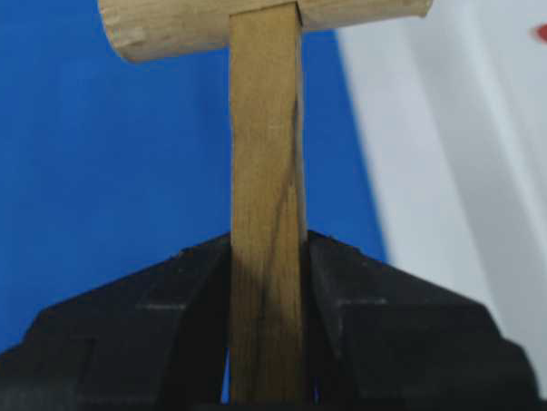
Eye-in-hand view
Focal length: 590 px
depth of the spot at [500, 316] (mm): 269
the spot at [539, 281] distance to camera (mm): 273
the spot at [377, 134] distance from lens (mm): 322
